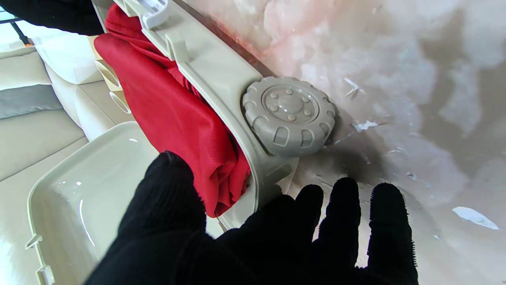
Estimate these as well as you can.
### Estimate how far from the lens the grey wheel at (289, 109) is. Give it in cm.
Approx. 11.8 centimeters.

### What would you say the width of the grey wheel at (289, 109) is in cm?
Approx. 5.1 centimeters.

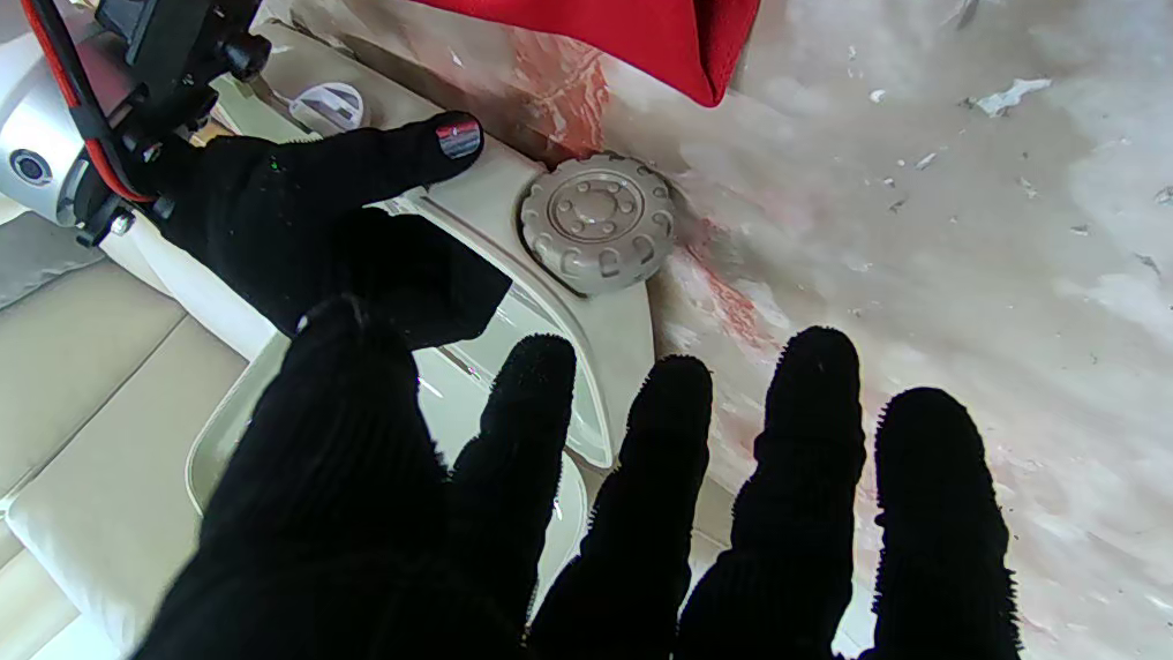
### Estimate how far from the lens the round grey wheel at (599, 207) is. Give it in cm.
Approx. 22.5 centimeters.

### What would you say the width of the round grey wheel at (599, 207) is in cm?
Approx. 5.4 centimeters.

